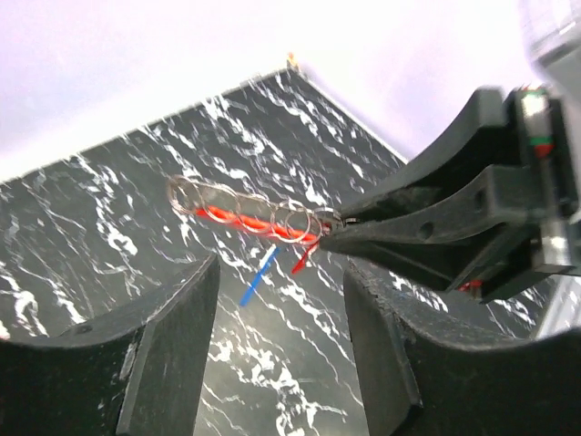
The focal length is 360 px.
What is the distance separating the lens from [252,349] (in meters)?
0.46

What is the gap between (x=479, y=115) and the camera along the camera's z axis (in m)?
0.14

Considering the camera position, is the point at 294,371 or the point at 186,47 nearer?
the point at 294,371

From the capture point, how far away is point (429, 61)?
0.66 m

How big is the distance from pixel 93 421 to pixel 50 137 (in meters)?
0.60

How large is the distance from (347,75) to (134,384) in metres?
0.83

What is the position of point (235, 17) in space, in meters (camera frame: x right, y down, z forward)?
(-0.102, -0.369, 0.655)

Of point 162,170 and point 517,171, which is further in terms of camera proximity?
point 162,170

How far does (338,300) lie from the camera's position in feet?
1.74

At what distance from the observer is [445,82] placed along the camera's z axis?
662 mm

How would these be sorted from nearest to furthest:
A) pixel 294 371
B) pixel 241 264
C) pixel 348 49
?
1. pixel 294 371
2. pixel 241 264
3. pixel 348 49

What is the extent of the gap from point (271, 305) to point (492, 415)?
461mm

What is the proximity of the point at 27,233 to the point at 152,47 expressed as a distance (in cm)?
33.7

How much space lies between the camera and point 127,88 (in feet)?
1.91

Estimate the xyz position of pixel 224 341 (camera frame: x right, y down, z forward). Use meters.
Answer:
(-0.084, 0.158, 0.452)

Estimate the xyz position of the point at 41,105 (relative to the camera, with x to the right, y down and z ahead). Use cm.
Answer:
(-35.2, -15.9, 49.3)

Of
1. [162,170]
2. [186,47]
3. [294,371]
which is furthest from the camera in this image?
[186,47]

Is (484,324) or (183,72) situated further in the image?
(183,72)

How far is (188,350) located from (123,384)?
42mm

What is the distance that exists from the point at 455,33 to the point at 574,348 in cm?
70.7

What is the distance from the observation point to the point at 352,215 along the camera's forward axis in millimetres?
213

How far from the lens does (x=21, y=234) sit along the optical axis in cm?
45.7

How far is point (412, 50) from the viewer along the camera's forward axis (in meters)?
0.67
